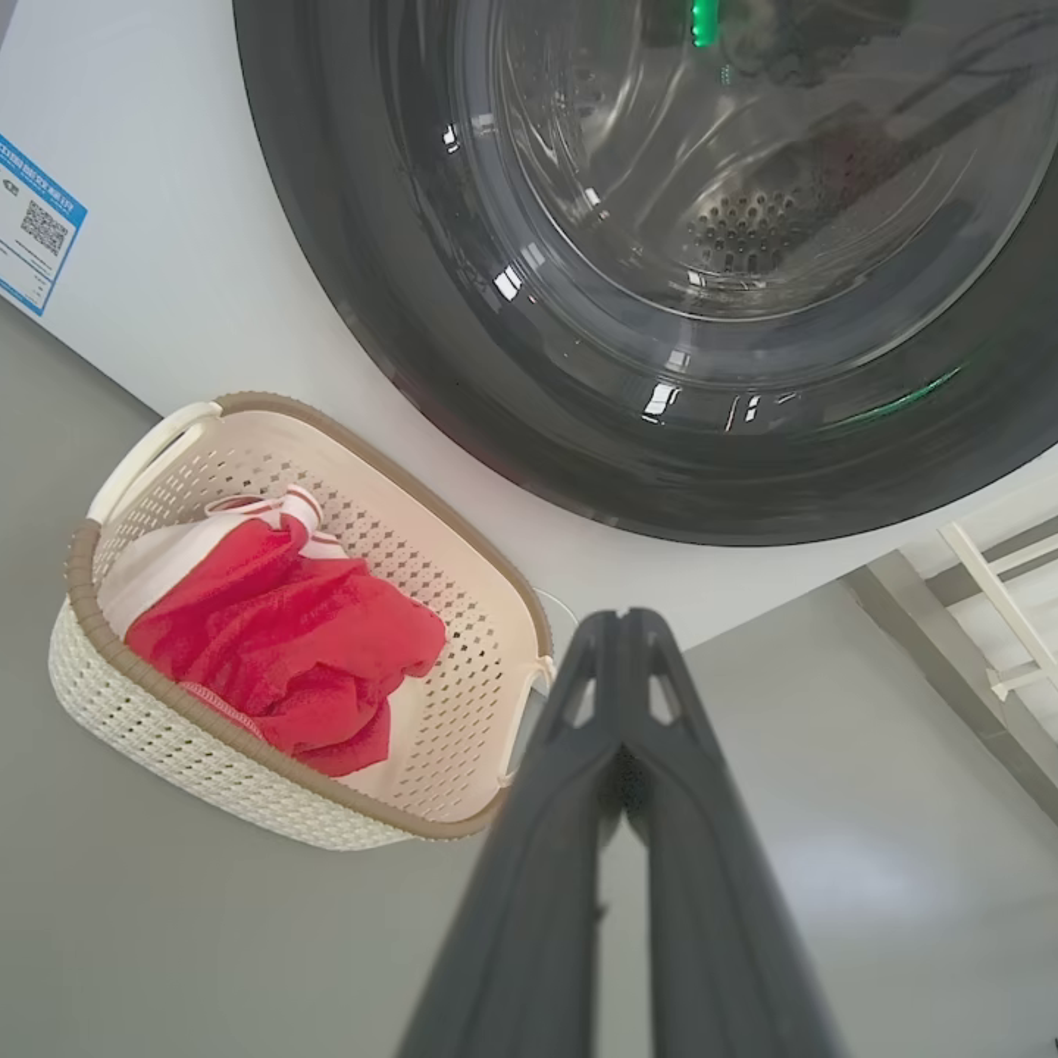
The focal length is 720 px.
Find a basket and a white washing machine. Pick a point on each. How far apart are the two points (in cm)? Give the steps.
Basket: pixel (250, 443), depth ≈ 47.9 cm
White washing machine: pixel (728, 269), depth ≈ 43.6 cm
Difference in the image plane ≈ 33.1 cm
Depth difference = 47.9 − 43.6 = 4.3 cm
Distance = √(difference in the image plane² + depth difference²) = √(33.1² + 4.3²) = 33.4 cm
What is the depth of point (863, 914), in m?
0.967
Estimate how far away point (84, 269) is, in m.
0.465
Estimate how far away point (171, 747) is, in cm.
37.1
